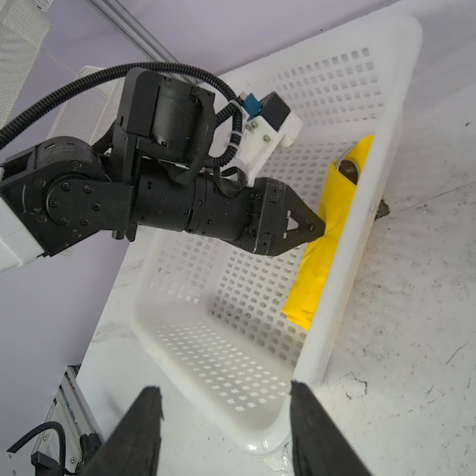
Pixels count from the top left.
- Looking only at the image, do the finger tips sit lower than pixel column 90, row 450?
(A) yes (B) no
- B
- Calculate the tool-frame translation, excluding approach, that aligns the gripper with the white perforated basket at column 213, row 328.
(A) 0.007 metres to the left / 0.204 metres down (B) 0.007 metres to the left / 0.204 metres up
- A
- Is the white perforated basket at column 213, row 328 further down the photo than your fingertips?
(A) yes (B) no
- B
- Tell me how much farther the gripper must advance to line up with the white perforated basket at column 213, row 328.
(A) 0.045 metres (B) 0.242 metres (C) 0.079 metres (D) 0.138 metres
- B
